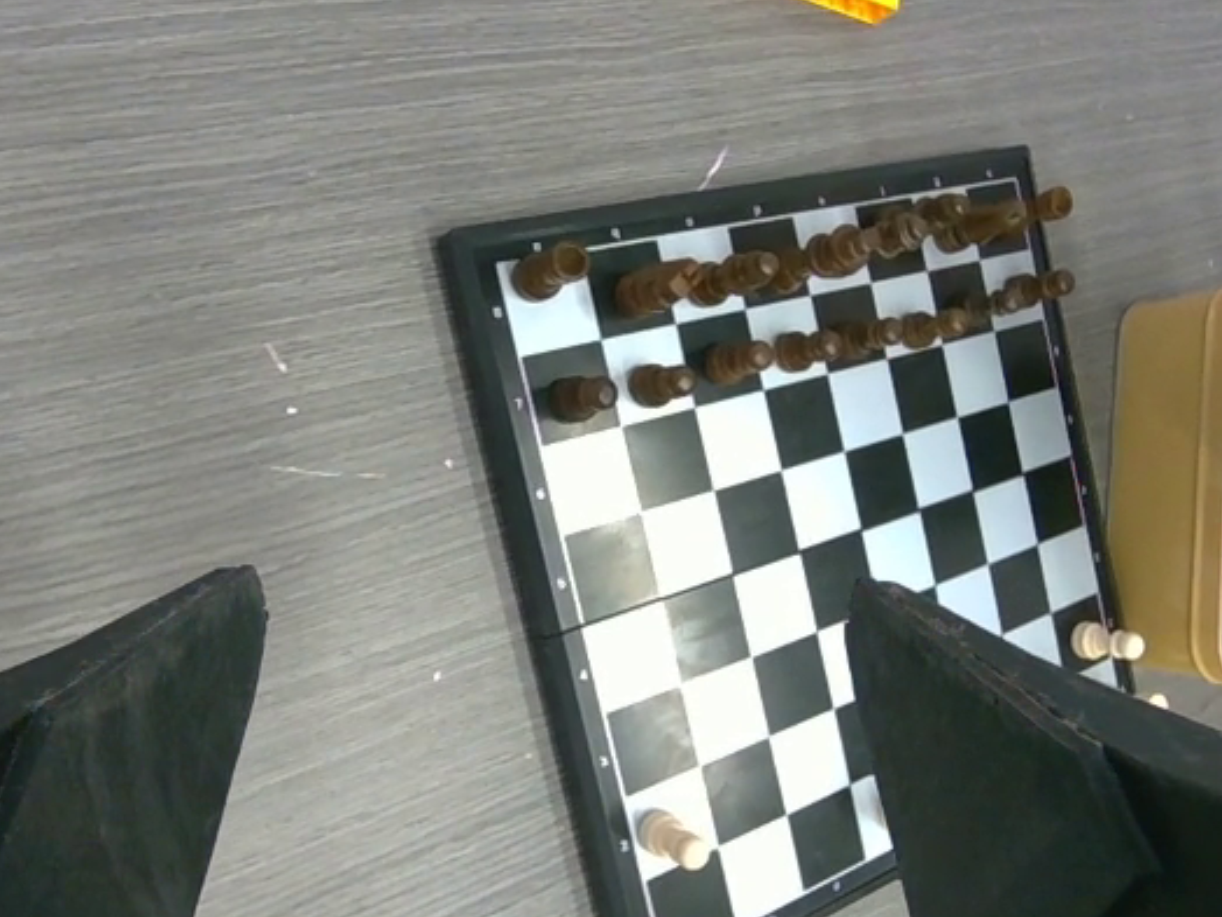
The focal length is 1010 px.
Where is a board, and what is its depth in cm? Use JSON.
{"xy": [703, 514], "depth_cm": 37.4}
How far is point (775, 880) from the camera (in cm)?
38.2
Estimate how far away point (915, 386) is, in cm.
41.9
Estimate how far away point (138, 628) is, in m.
0.116
